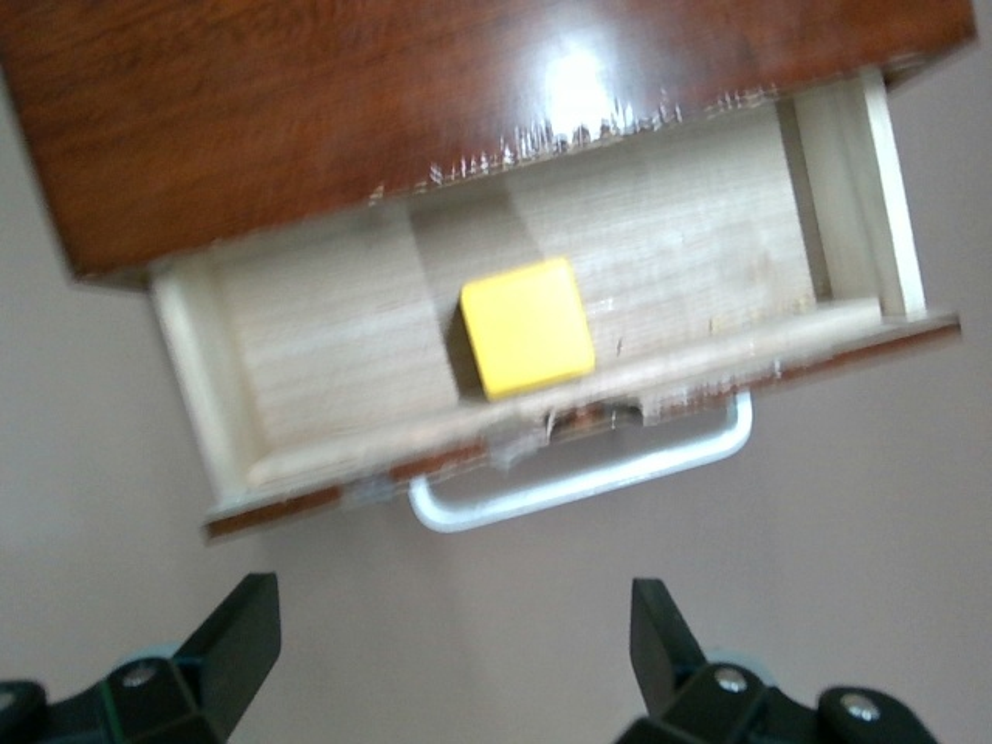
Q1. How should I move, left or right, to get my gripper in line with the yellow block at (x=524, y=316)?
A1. right

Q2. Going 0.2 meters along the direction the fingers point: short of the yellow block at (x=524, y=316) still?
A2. no

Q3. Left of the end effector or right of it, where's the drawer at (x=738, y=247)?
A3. right

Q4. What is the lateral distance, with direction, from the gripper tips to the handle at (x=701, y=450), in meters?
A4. 0.108 to the right

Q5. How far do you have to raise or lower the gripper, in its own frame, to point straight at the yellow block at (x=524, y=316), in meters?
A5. 0.073 up

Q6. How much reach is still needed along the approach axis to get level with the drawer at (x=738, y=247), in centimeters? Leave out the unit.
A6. 15.6

